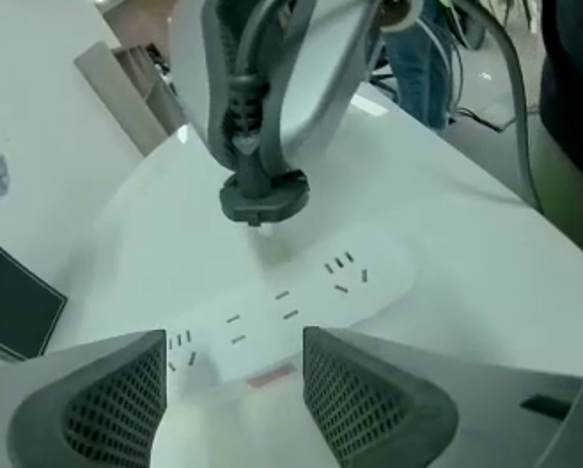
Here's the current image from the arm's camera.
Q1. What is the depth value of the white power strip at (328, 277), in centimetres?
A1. Around 14.8 centimetres

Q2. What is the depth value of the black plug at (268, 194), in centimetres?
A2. Around 9.6 centimetres

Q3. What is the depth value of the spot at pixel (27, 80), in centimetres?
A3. Around 38.7 centimetres

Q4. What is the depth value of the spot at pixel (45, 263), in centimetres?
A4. Around 33.3 centimetres

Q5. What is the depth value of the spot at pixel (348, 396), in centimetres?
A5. Around 9.1 centimetres

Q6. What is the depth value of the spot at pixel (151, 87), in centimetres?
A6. Around 113.4 centimetres

